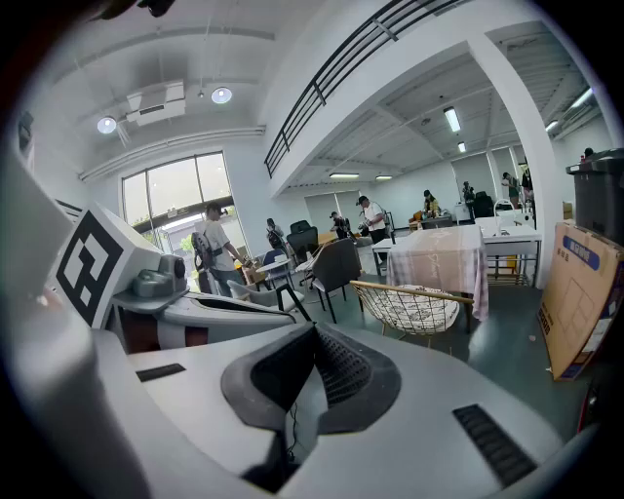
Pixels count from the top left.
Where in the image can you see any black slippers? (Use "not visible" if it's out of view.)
not visible

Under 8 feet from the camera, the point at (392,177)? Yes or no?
No

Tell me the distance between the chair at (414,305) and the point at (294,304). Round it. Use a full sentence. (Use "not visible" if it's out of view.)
The distance of the chair at (414,305) from the point at (294,304) is about 3 feet.

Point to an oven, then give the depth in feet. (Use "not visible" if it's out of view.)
not visible

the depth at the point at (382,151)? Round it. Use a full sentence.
The point at (382,151) lies at roughly 11 feet from the camera.

